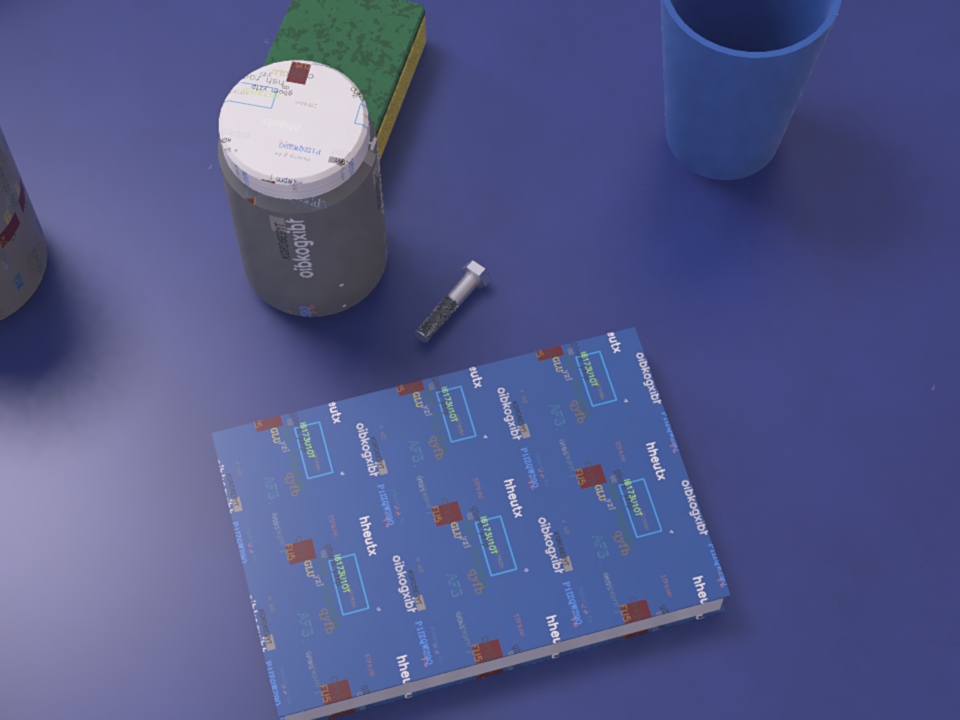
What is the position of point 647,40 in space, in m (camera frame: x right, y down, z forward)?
(0.084, -0.160, 0.957)

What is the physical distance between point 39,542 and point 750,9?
405 millimetres

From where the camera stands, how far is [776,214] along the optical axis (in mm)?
910

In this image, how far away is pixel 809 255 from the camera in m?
0.900

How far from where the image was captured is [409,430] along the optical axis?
0.837m

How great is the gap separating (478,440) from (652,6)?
26.6cm

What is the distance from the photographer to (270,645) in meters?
0.793

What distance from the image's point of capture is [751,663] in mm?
810

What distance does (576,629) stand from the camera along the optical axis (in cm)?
79.5

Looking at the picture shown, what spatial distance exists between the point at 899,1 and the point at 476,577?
382 millimetres

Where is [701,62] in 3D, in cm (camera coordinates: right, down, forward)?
(9.6, -12.9, 82.9)

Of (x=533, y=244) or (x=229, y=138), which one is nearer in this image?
(x=229, y=138)

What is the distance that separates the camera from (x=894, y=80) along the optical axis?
0.945 meters

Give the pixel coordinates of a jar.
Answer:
(304, 187)

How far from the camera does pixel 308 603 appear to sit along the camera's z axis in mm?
801

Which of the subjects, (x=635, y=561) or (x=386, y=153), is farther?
(x=386, y=153)

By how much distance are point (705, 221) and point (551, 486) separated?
6.51 inches

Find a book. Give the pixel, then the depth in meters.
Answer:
(465, 526), 0.817 meters

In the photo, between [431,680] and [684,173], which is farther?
[684,173]
